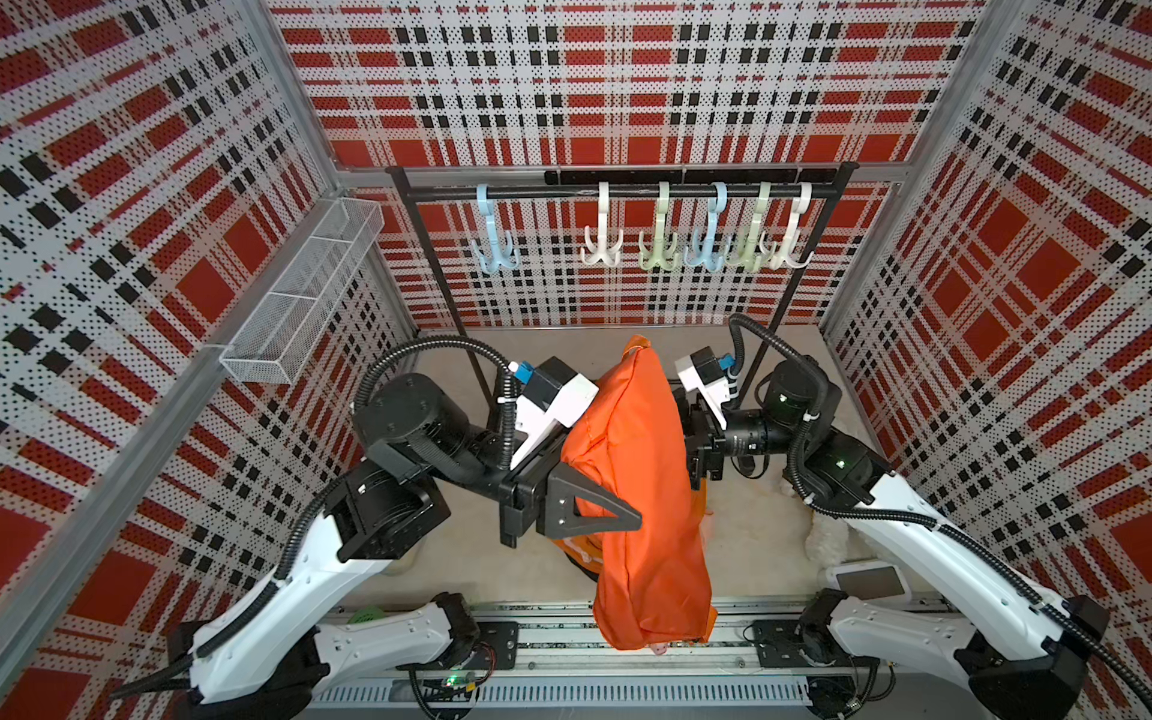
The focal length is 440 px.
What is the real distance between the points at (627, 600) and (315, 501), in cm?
28.7
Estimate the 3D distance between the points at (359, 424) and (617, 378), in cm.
19.9
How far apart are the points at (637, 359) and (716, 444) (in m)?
0.185
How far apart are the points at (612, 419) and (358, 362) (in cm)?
89.2
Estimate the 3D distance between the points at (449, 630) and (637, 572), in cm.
42.0
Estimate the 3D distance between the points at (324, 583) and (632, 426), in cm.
28.5
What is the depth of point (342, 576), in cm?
36.2
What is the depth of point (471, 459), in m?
0.374
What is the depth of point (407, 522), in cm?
36.6
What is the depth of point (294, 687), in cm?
43.4
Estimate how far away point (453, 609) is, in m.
0.659
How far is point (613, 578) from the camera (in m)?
0.356
